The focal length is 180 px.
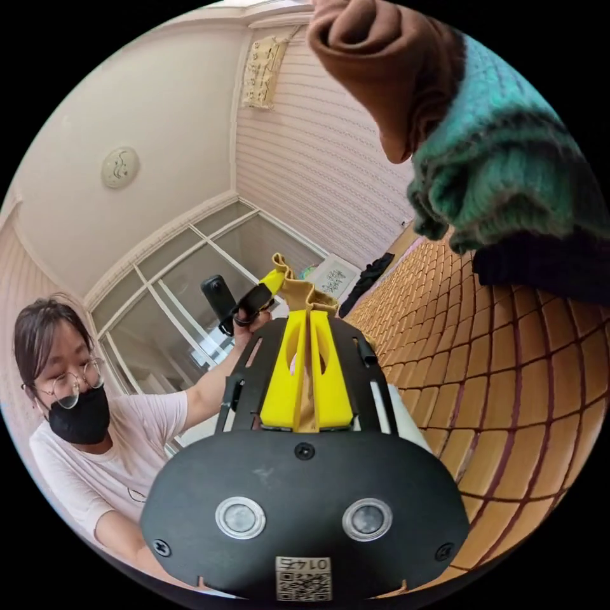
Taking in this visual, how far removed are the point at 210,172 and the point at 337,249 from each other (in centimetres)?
209.0

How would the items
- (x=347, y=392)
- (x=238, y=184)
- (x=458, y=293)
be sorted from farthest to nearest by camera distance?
(x=238, y=184) → (x=458, y=293) → (x=347, y=392)

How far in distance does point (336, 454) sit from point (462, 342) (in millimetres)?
201

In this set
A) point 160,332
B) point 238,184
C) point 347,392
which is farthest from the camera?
point 238,184

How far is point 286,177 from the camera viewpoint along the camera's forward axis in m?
1.737

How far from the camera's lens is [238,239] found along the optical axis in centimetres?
219.7

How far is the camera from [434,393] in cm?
14.7

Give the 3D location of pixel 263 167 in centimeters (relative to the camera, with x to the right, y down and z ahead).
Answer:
(-54.5, -180.7, 177.6)

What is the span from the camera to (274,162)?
165.3 cm

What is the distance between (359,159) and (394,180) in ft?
1.183

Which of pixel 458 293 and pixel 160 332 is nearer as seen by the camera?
pixel 458 293

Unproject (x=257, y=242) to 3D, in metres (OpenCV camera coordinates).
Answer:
(-0.675, -0.945, 2.291)

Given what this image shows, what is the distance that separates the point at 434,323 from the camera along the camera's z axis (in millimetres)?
234

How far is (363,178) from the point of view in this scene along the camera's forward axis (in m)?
1.324

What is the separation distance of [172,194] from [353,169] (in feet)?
7.116

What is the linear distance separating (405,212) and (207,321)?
7.330 ft

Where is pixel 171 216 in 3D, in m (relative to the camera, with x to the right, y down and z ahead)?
(-1.857, -1.289, 1.819)

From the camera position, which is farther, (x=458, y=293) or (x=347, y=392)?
(x=458, y=293)

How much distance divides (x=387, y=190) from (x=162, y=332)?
2652mm

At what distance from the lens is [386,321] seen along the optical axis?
0.447 meters

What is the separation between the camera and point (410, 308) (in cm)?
36.3

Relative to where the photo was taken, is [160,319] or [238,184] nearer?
[160,319]

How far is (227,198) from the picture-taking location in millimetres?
2283
